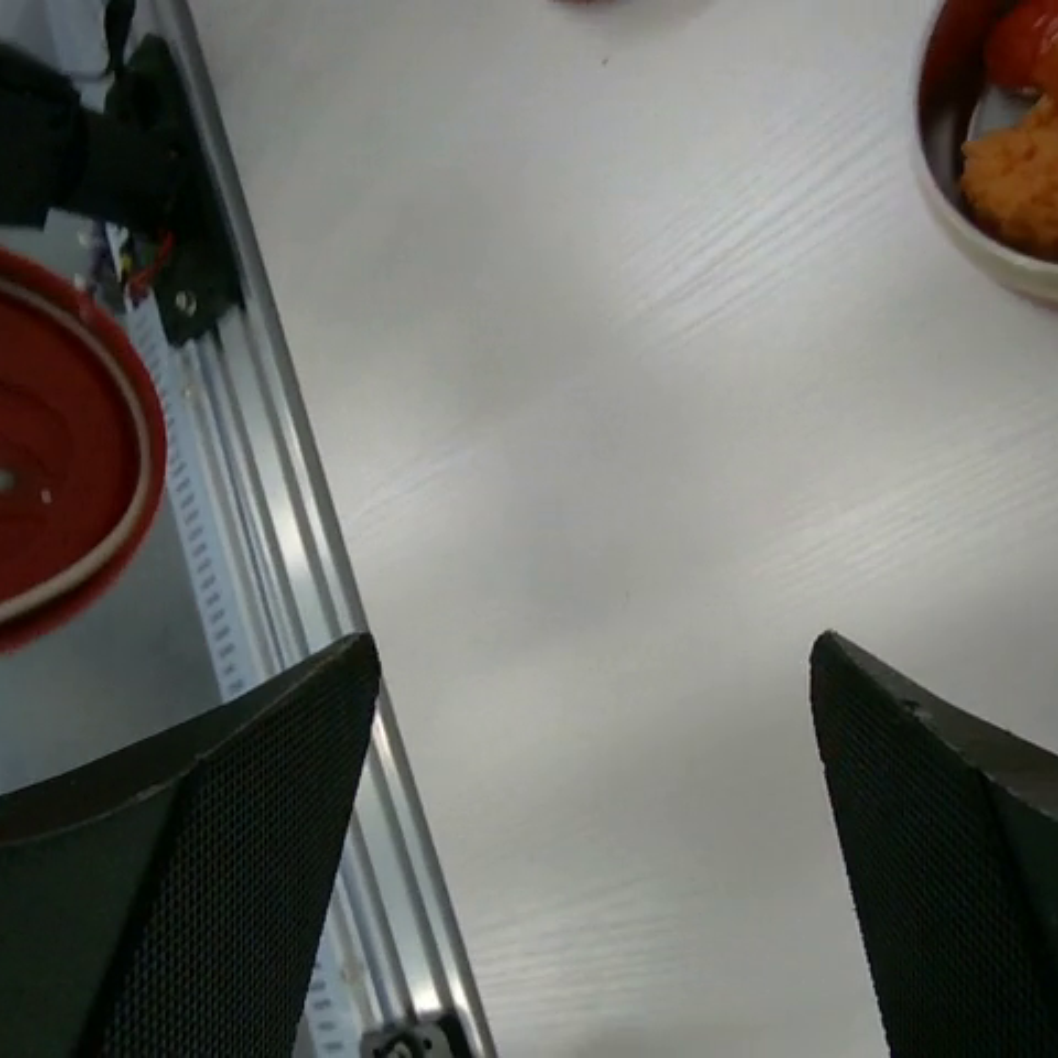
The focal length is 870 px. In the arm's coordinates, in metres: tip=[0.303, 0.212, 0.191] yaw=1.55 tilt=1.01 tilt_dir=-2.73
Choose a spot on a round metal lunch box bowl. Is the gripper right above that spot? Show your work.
Round metal lunch box bowl: at (957, 109)
Where the gripper would land: (873, 598)
Gap right in the image: about 0.034 m
Gap up in the image: about 0.146 m
Image right, in the arm's axes = (cos(yaw), sin(yaw)) = (cos(1.55), sin(1.55)) = (0.021, 1.000)
Image up, in the arm's axes = (-sin(yaw), cos(yaw)) = (-1.000, 0.021)
Move = gap right * image right + gap up * image up = 0.034 * (0.021, 1.000) + 0.146 * (-1.000, 0.021) = (-0.145, 0.037) m
Target = tip + move = (0.303, 0.212) + (-0.145, 0.037) = (0.158, 0.249) m
Length of the move = sqrt((-0.145)^2 + 0.037^2) = 0.150 m
Lined up (within 0.02 m)? 0.150 >= 0.02, so no
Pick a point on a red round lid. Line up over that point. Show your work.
Red round lid: at (31, 413)
Where the gripper would land: (873, 598)
Gap right in the image: about -0.178 m
Gap up in the image: about 0.053 m
Image right, in the arm's axes = (cos(yaw), sin(yaw)) = (cos(1.55), sin(1.55)) = (0.021, 1.000)
Image up, in the arm's axes = (-sin(yaw), cos(yaw)) = (-1.000, 0.021)
Move = gap right * image right + gap up * image up = -0.178 * (0.021, 1.000) + 0.053 * (-1.000, 0.021) = (-0.057, -0.177) m
Target = tip + move = (0.303, 0.212) + (-0.057, -0.177) = (0.246, 0.035) m
Length of the move = sqrt((-0.057)^2 + (-0.177)^2) = 0.186 m
Lined up already (within 0.02 m)? 0.186 >= 0.02, so no
